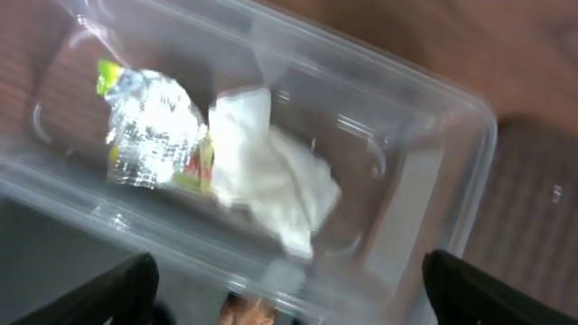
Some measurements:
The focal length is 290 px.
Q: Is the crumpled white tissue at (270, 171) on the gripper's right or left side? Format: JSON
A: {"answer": "left"}
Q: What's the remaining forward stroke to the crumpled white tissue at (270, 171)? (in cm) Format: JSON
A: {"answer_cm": 12.0}
